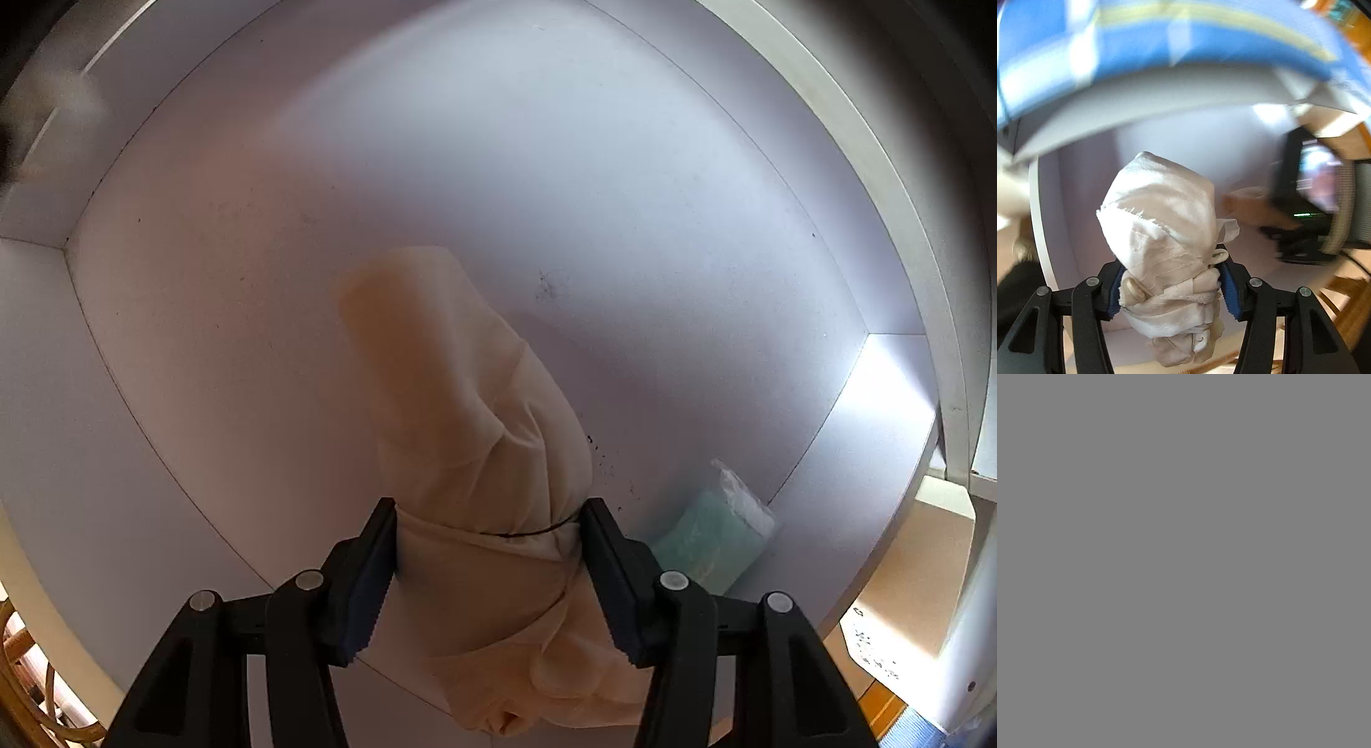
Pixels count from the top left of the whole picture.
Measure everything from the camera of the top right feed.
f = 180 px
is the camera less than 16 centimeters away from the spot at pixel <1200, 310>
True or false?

true

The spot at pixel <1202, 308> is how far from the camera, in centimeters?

7.3 centimeters

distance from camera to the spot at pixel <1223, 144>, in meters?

0.254 meters

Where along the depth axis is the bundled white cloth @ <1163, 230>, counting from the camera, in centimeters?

7.5 centimeters

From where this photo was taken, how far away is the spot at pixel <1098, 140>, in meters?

0.226 meters

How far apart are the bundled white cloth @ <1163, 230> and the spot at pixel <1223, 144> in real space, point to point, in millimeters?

207 millimeters

